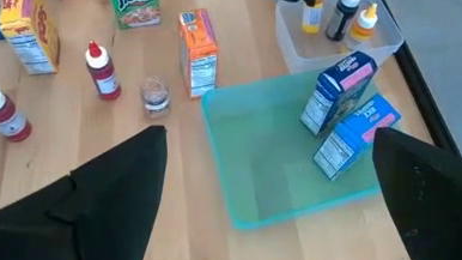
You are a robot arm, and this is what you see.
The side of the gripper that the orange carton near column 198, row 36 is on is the left.
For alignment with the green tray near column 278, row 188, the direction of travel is right.
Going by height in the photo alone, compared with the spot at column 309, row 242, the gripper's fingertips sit higher.
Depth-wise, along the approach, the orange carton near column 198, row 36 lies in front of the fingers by 40.0 cm.
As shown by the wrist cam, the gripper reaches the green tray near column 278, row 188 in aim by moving down.
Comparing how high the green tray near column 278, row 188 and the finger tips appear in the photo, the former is lower.
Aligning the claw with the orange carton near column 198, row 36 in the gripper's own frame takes 6.3 cm left and 7.3 cm down.
